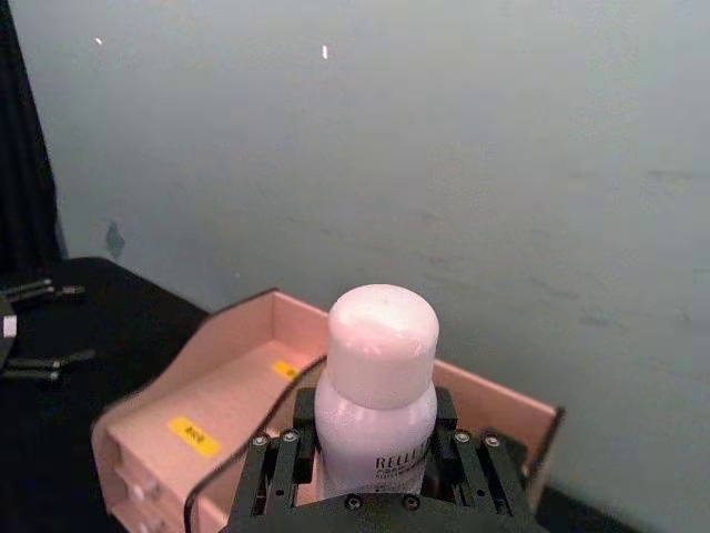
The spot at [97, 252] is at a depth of 0.855 metres.
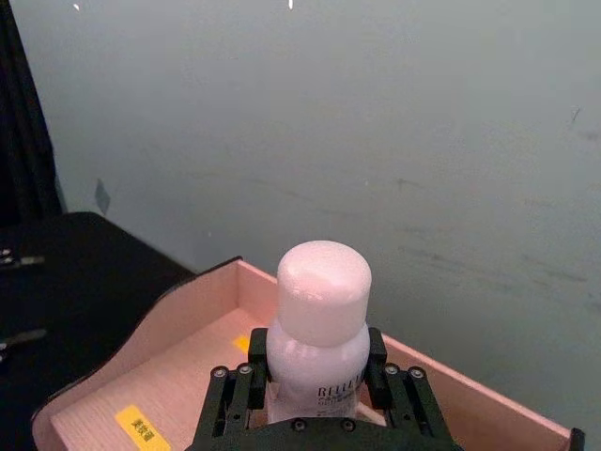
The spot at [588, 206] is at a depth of 0.240 metres.
